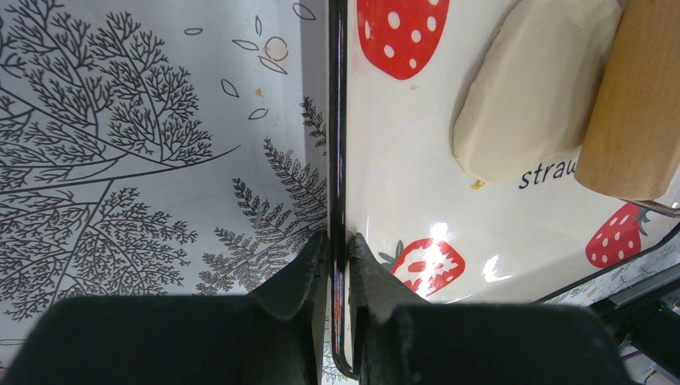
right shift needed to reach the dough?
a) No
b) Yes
b) Yes
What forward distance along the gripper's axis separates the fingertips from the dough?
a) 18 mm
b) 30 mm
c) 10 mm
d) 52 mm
d) 52 mm
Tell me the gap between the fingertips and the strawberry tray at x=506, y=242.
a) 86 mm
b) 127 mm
b) 127 mm
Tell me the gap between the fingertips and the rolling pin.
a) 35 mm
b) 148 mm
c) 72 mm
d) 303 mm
b) 148 mm
